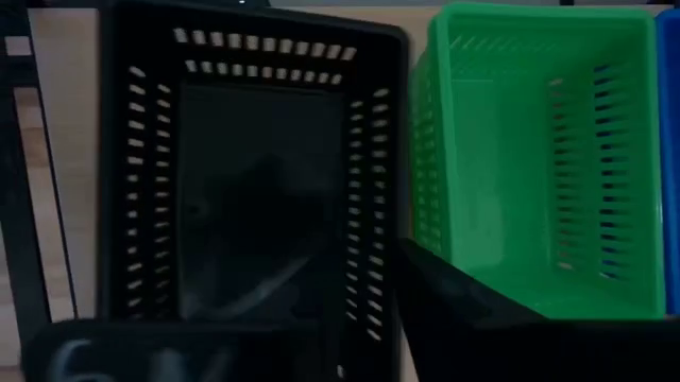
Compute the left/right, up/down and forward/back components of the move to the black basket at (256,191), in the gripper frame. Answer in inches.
The TCP reaches the black basket at (256,191) after a tool-frame translation of 3.0 in left, 1.2 in down and 5.8 in forward.
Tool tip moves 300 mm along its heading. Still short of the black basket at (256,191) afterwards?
no
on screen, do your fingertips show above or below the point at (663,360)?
In the image, the fingertips are above the point at (663,360).
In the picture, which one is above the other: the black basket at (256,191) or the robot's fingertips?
The black basket at (256,191) appears above the robot's fingertips in the picture.
